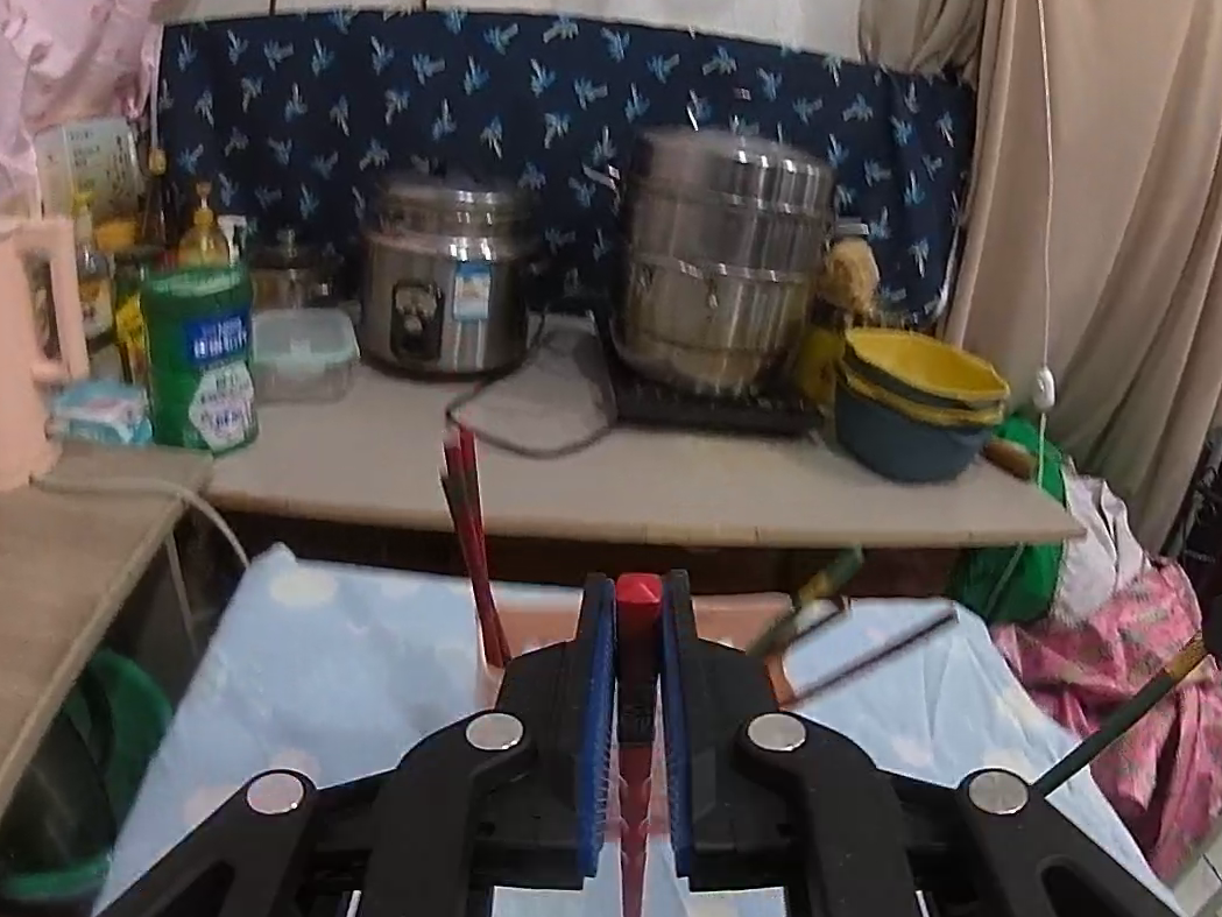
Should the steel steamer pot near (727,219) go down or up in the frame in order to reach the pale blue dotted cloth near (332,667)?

down

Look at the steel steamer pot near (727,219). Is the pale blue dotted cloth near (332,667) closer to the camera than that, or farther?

closer

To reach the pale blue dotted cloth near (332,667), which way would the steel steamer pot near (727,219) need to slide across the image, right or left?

left

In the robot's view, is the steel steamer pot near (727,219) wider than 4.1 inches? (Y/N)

Y

